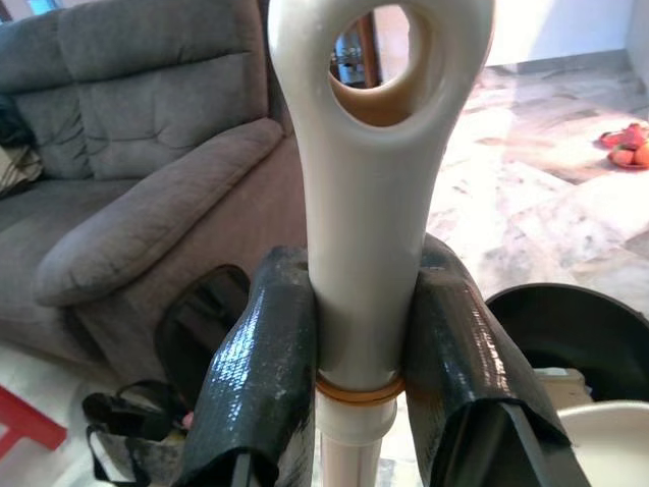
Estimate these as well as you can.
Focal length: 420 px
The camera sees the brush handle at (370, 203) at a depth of 64 mm.
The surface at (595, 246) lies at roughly 1185 mm from the camera.
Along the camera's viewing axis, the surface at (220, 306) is 850 mm out.
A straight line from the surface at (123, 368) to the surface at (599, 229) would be 1342 mm long.
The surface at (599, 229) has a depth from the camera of 1239 mm.
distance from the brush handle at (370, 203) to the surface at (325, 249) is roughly 12 mm
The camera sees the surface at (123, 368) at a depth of 890 mm.
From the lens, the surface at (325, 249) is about 71 mm away.
